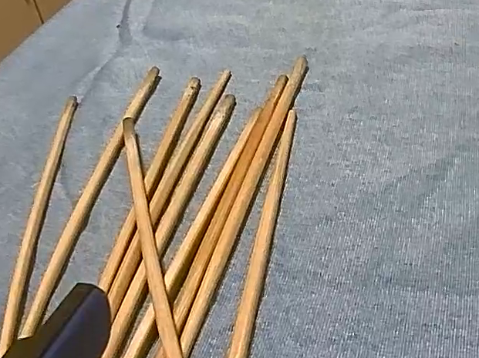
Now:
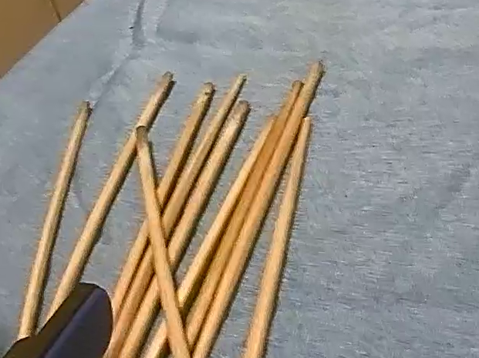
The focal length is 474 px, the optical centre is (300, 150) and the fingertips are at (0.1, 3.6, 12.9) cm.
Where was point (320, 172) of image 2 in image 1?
[306, 162]
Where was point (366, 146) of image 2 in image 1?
[351, 138]
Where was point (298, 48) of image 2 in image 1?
[282, 47]
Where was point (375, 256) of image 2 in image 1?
[361, 242]
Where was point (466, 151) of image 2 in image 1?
[449, 142]
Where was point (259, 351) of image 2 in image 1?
[247, 335]
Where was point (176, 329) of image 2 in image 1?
[163, 313]
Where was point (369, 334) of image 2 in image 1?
[357, 317]
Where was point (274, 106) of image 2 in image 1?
[259, 100]
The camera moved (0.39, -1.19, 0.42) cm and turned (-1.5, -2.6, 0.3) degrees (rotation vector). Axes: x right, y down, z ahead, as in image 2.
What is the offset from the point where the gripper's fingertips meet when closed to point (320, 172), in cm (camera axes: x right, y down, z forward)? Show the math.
Match in image 1: (306, 162)
Lens distortion: small
With the camera's turn undone = (306, 162) rotated by (1.5, 2.6, -0.3) degrees = (328, 150)
Parallax in y = 150 - 172 = -22 px
Pixels from centre = 150 - 150 = 0 px
Depth = (focal length * move down - pixels from centre * move ahead) / parallax = (474 * (-1.19) - 0 * 0.42) / (-22) = (-564.06 - 0) / (-22) = -564.06 / (-22) = 25.6 cm
Right of the camera = (x - centre x) * depth / focal length = (320 - 300) * 25.6 / 474 = 1.1 cm
Down from the camera = (y - centre y) * depth / focal length = (172 - 150) * 25.6 / 474 = 1.2 cm
From the fingertips = (right, down, depth) - fingertips = (1.1, 1.2, 25.6) - (0.1, 3.6, 12.9) = (1.0, -2.4, 12.7) cm
Would closing now pinch that exact spot? no
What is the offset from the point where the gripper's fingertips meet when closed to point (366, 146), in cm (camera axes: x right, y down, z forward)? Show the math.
Match in image 1: (351, 138)
Lens distortion: small
With the camera's turn undone = (351, 138) rotated by (1.5, 2.6, -0.3) degrees = (373, 125)
Parallax in y = 125 - 146 = -21 px
Pixels from centre = 125 - 150 = -25 px
Depth = (focal length * move down - pixels from centre * move ahead) / parallax = (474 * (-1.19) - (-25) * 0.42) / (-21) = (-564.06 - (-10.5)) / (-21) = -553.56 / (-21) = 26.4 cm
Right of the camera = (x - centre x) * depth / focal length = (366 - 300) * 26.4 / 474 = 3.7 cm
Down from the camera = (y - centre y) * depth / focal length = (146 - 150) * 26.4 / 474 = -0.2 cm
From the fingertips = (right, down, depth) - fingertips = (3.7, -0.2, 26.4) - (0.1, 3.6, 12.9) = (3.6, -3.8, 13.5) cm
Would closing now pinch that exact spot? no
